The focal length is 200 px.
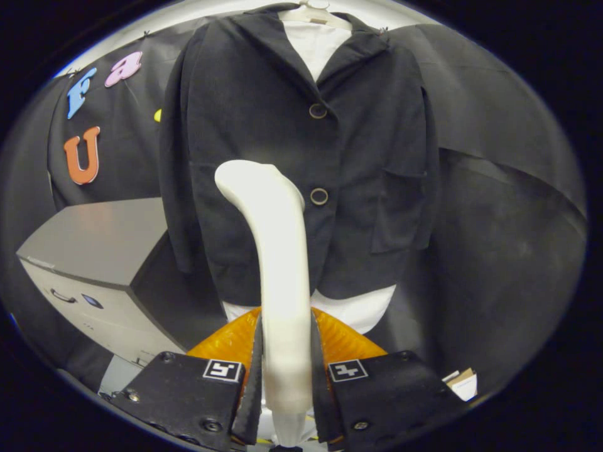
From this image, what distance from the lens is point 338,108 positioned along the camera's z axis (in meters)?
0.213

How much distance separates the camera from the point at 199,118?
0.597 ft

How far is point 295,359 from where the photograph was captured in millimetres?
91

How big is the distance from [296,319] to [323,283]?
214 millimetres

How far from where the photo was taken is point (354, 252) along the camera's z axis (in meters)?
0.299

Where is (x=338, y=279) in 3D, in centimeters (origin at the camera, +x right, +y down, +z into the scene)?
(6.1, 9.7, 31.1)

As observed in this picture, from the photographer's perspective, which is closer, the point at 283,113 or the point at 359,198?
the point at 283,113

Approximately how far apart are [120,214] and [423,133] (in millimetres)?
629

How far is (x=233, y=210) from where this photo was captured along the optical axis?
240 millimetres

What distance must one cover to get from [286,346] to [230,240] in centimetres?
18.7

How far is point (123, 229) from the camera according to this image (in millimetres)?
271

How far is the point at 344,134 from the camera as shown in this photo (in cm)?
22.8

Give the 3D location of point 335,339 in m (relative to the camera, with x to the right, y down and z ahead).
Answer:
(0.019, 0.071, 0.093)

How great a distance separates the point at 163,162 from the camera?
0.695 feet

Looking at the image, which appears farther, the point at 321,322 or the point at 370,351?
the point at 321,322

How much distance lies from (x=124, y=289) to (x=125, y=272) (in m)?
0.031

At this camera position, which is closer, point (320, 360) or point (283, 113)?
point (320, 360)
